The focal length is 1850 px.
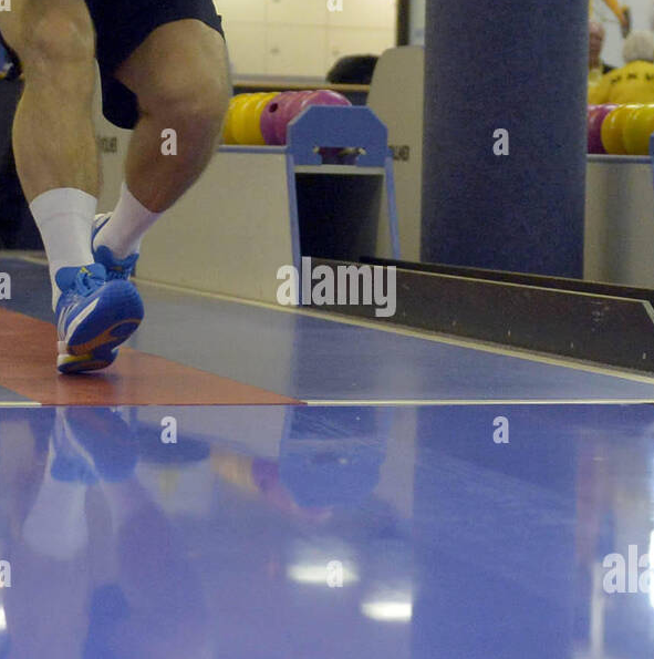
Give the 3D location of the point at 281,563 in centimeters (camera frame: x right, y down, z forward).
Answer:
(-5, 25, 200)

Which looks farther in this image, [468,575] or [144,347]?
[144,347]

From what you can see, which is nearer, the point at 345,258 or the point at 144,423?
the point at 144,423

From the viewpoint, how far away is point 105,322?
3362 millimetres

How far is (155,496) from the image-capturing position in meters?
2.36

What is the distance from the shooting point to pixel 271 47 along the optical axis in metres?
19.3

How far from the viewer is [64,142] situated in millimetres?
3399

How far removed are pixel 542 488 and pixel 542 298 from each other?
1.99 metres

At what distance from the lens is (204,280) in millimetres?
6398

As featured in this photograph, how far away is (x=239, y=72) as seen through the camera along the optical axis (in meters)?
17.8

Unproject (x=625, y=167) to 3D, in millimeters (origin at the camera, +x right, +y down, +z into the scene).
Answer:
(945, -511, 5846)

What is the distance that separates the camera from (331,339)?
4594 mm

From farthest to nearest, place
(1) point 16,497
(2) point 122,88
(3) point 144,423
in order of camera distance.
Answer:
(2) point 122,88 > (3) point 144,423 > (1) point 16,497

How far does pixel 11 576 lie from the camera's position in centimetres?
189

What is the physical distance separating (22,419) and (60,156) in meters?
0.63

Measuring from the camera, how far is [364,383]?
3624 mm

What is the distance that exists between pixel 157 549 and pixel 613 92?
5.37 m

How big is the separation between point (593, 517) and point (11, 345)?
2.16 m

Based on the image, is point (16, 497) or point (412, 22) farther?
point (412, 22)

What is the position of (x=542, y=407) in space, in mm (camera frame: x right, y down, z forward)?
(386, 138, 3304)

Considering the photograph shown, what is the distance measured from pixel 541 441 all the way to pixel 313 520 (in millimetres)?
737

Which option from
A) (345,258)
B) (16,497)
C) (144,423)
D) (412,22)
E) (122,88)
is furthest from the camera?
(412,22)

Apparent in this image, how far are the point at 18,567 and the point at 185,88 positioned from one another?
5.75 feet
